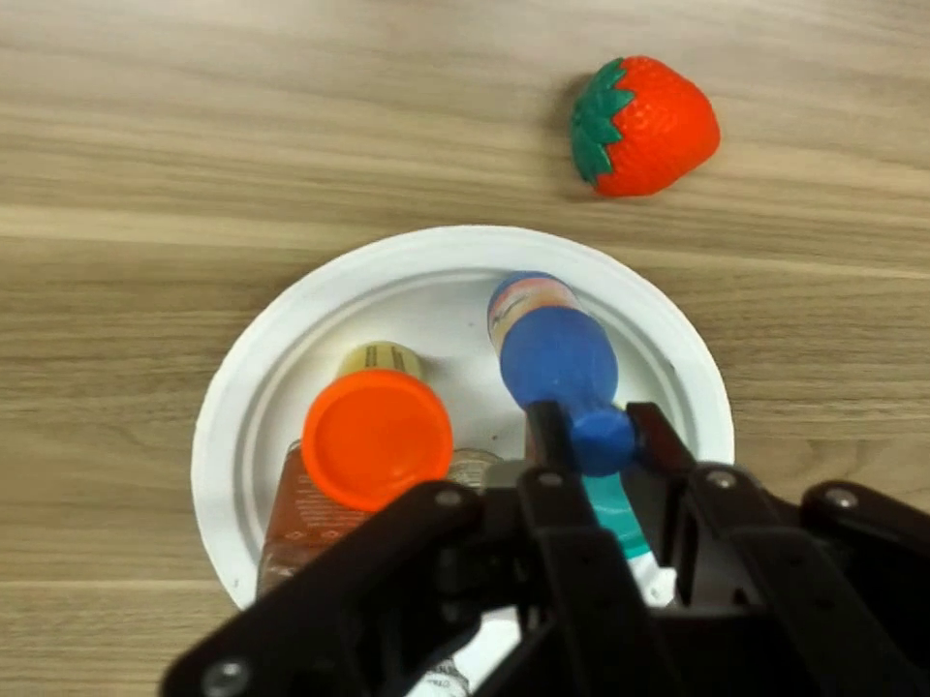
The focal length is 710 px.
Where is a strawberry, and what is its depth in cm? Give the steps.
Pixel: (646, 136)
Edges: (599, 71), (673, 181)
Span in pixels = √((673 - 599)² + (181 - 71)²) = 133 px
True span ≈ 4.3 cm
Distance = focal length · true span / span in pixels = 710 · 4.3 / 133 = 23.0 cm
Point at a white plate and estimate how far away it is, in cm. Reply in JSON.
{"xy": [401, 291], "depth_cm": 26.6}
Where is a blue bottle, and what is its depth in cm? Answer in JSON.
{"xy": [552, 345], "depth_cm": 18.8}
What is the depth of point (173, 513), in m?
0.305
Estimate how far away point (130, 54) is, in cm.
23.9
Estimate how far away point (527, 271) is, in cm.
25.8
